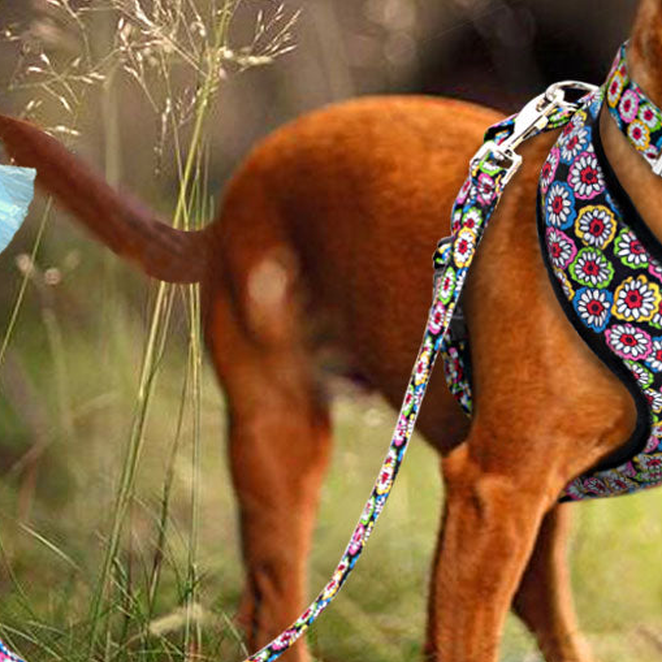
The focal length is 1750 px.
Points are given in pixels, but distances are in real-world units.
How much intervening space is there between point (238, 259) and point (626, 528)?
1.46 meters

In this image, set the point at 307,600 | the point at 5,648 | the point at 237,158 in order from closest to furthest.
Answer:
1. the point at 5,648
2. the point at 307,600
3. the point at 237,158

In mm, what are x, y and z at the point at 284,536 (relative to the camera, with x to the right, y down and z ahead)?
(-82, 362, 3115)

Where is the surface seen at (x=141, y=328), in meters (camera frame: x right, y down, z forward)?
(-0.39, -0.01, 3.63)

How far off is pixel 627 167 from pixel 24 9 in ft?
7.03

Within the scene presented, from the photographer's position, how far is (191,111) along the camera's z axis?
96.2 inches

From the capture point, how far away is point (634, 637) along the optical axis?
3716mm

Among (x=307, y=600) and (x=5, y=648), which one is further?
(x=307, y=600)

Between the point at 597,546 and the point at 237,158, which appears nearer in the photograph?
the point at 597,546

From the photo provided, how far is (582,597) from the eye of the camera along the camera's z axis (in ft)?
12.8

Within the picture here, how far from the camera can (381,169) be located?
2928mm

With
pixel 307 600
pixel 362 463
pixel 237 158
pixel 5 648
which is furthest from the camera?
pixel 237 158

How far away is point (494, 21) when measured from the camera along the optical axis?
6155 mm

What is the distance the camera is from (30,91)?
14.1 ft

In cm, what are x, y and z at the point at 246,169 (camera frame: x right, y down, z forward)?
(-15, -29, 314)

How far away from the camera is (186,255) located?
2.81 meters

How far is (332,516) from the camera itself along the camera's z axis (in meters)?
4.25

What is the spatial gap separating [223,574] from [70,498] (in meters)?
0.45

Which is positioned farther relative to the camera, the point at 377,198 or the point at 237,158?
the point at 237,158

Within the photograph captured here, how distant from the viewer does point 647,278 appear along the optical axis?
2.35 meters

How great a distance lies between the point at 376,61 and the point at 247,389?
3275 mm

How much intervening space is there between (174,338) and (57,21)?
4.61ft

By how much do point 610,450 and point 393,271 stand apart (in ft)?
1.75
